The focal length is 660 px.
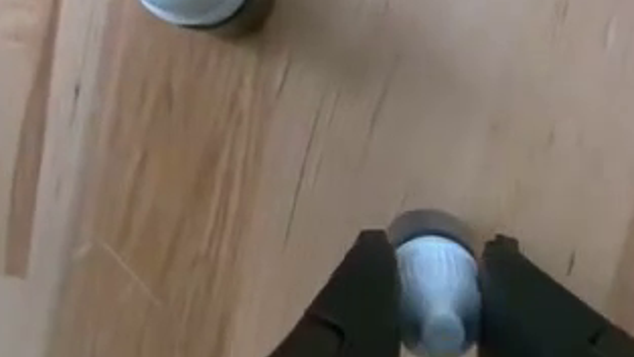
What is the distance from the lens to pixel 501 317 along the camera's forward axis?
8.1cm

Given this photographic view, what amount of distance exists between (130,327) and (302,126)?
0.056m

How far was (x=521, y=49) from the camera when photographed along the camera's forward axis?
0.421 feet

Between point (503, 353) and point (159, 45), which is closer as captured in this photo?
point (503, 353)

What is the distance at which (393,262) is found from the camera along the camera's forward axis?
0.305ft

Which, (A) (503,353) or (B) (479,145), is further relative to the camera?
(B) (479,145)

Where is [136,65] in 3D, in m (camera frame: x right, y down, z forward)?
(-0.035, -0.023, 0.136)

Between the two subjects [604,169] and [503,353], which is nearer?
[503,353]

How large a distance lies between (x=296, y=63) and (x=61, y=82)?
47 millimetres

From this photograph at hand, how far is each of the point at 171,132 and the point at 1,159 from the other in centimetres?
3.5

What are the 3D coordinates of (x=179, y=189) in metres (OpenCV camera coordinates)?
(-0.028, 0.002, 0.139)

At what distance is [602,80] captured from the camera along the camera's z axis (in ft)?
0.419

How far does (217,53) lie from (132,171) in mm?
30

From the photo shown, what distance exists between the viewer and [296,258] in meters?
0.139

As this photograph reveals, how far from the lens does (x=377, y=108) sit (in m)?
0.133

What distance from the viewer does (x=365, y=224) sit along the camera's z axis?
0.448ft

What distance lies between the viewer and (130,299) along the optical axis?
143mm
